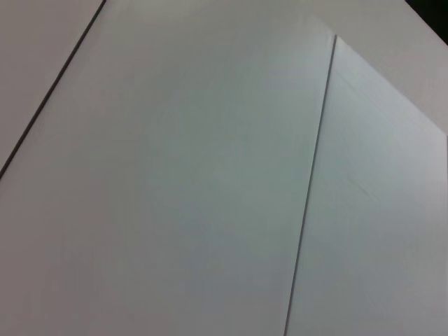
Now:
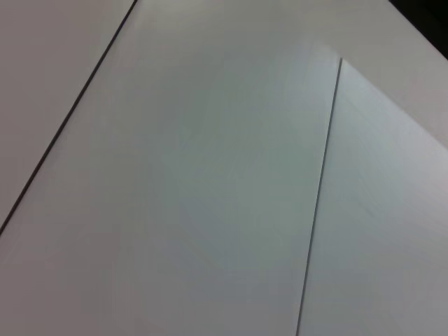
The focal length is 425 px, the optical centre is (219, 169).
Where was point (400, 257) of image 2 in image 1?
[392, 241]
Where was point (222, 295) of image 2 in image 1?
[213, 280]
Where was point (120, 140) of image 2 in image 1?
[105, 120]
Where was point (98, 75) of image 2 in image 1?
[80, 51]
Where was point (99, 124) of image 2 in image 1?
[81, 103]
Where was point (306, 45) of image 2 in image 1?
[300, 24]
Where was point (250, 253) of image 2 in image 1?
[241, 237]
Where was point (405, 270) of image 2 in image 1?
[398, 253]
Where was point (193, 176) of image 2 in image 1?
[182, 158]
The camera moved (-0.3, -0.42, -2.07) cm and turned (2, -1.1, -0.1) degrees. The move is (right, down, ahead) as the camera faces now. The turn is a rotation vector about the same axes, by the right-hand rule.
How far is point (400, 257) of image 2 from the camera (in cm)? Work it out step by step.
Same point in image 1: (392, 241)
Lens distortion: small
Corrected for the turn = (392, 241) rotated by (-2, 1.1, 0.1) degrees = (403, 257)
Parallax in x = 403 − 400 = 3 px, too small to triangulate
Depth by eye ≈ 76.9 cm
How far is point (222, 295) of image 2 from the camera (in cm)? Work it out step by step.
Same point in image 1: (213, 280)
Lens distortion: small
Corrected for the turn = (213, 280) rotated by (-2, 1.1, 0.1) degrees = (221, 296)
Parallax in x = 221 − 222 = -1 px, too small to triangulate
Depth by eye ≈ 53.5 cm
